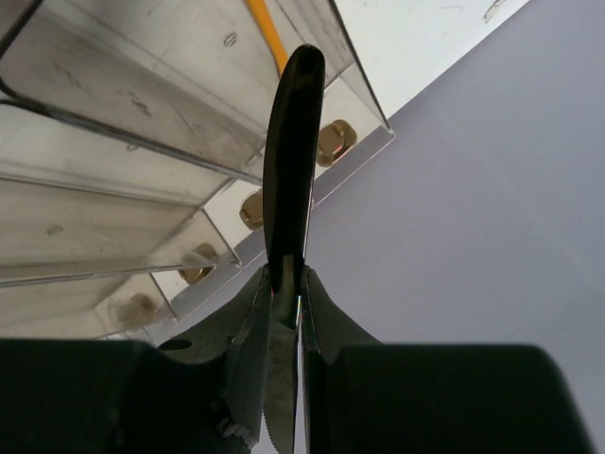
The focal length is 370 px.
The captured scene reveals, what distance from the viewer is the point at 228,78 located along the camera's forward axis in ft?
0.69

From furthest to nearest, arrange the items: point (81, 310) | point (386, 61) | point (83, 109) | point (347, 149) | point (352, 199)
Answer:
point (352, 199) > point (81, 310) > point (386, 61) > point (347, 149) > point (83, 109)

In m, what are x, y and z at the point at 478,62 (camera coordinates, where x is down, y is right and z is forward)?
(-0.191, 0.198, 0.413)

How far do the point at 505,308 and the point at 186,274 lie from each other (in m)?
0.33

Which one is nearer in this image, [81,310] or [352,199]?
[81,310]

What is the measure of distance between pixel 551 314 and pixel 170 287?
0.38 m

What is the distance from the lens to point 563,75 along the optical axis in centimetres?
38.9

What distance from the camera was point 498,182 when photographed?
1.321 feet

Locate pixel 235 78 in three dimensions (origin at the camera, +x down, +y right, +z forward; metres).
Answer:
(-0.090, -0.039, 0.215)

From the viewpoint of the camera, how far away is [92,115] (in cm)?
17.6

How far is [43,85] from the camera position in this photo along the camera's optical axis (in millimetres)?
149

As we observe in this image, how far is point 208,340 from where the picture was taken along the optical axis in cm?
7.4

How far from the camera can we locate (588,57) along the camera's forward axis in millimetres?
383

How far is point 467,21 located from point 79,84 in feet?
1.12

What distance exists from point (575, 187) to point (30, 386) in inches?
18.44

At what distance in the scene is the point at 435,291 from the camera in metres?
0.42

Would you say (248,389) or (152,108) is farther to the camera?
(152,108)

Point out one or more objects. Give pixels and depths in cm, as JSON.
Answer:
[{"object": "bins", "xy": [113, 104], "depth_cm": 17.8}, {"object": "black knife", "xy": [291, 142], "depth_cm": 11.7}]
